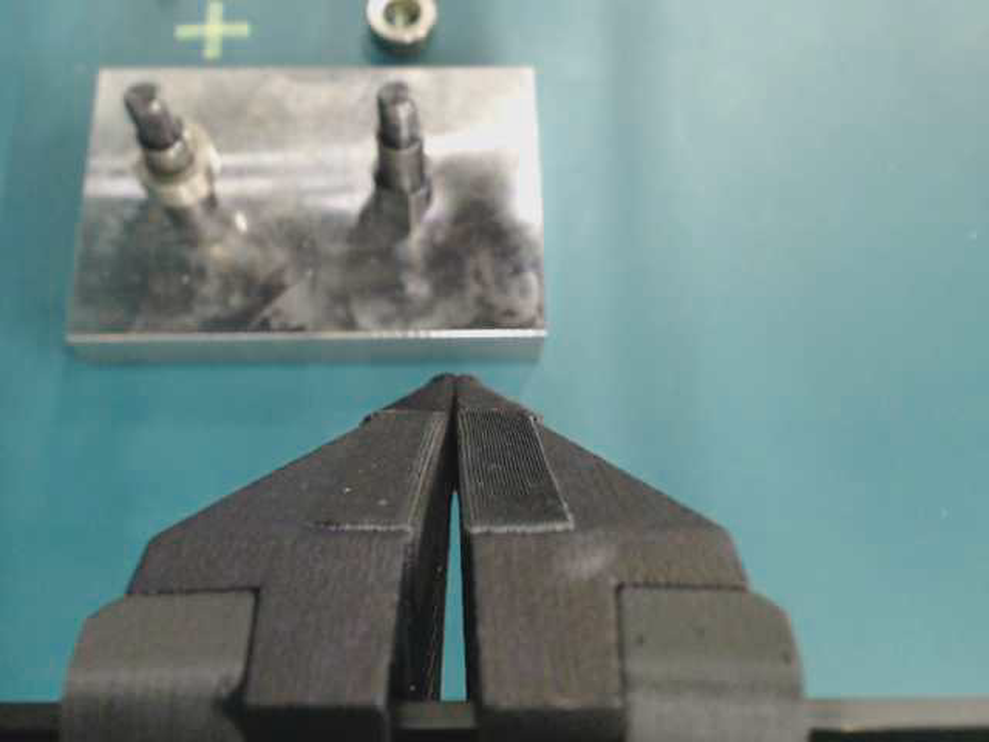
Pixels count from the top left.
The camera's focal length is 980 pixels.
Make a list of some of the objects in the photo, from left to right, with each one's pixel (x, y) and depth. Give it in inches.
- metal bolt: [158, 129]; 10.7 in
- metal nut: [184, 189]; 11.5 in
- metal block: [302, 251]; 12.1 in
- metal bolt: [399, 122]; 10.6 in

